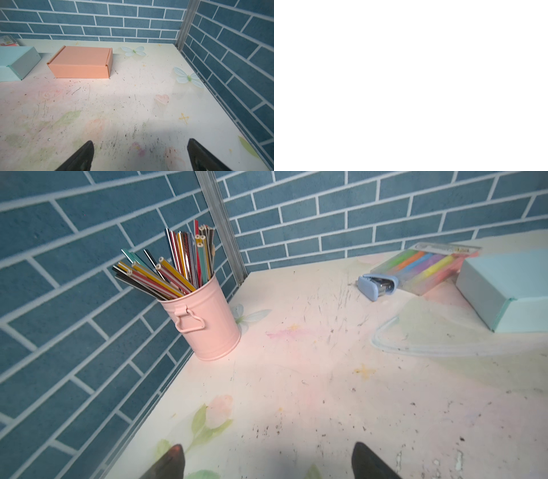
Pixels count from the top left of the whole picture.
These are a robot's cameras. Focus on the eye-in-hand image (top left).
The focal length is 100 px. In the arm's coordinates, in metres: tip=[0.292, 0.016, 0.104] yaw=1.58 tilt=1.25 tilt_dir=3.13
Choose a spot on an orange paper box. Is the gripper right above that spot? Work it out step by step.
Orange paper box: pixel (80, 62)
Where the gripper would land: (134, 164)
Offset right in the picture ≈ -0.158 m
Offset up in the picture ≈ 0.209 m
Picture right, in the arm's axes = (cos(yaw), sin(yaw)) = (cos(1.58), sin(1.58)) = (-0.009, 1.000)
Picture up, in the arm's axes = (-sin(yaw), cos(yaw)) = (-1.000, -0.009)
Move = offset right × picture right + offset up × picture up = -0.158 × (-0.009, 1.000) + 0.209 × (-1.000, -0.009) = (-0.208, -0.160) m
Goal = tip + move = (0.292, 0.016) + (-0.208, -0.160) = (0.084, -0.144) m
Length of the move = √((-0.208)² + (-0.160)²) = 0.262 m
Lined up (within 0.02 m)? 0.262 ≥ 0.02, so no
